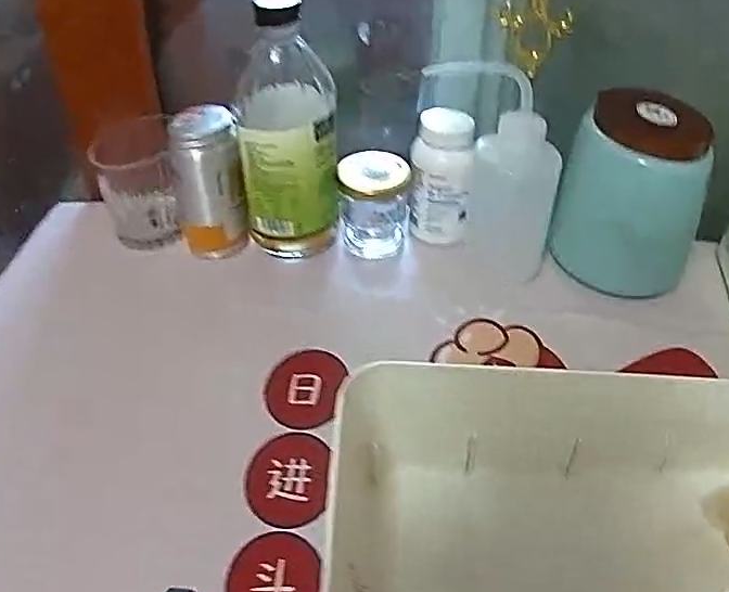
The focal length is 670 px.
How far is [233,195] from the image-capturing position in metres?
0.495

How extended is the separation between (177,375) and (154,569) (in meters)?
0.140

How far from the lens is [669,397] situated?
1.063 ft

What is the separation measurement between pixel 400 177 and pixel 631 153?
16.6 centimetres

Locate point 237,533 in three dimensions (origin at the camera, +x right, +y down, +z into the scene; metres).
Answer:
(-0.074, 0.130, 0.353)

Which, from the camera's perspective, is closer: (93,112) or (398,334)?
(398,334)

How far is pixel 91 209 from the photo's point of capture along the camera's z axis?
23.12 inches

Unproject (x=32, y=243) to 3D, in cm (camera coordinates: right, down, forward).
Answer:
(-30.4, -5.9, 55.9)

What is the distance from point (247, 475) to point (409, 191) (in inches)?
9.43

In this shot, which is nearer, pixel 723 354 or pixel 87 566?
pixel 87 566

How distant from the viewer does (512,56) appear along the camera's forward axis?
493mm

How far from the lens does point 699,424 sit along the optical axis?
335 millimetres

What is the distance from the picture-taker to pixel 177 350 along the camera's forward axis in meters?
0.455

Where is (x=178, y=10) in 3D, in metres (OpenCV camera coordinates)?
(-0.153, -0.234, 0.493)

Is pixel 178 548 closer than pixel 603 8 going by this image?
Yes

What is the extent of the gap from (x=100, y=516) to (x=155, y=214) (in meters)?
0.249

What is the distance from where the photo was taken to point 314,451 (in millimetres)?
392

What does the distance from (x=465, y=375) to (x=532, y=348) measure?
14.0 cm

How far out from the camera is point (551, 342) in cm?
45.3

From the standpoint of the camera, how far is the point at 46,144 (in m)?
1.569

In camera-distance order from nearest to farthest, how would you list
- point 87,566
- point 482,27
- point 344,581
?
point 344,581 → point 87,566 → point 482,27

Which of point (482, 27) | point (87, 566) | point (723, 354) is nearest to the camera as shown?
point (87, 566)

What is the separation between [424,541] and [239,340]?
19.5 centimetres
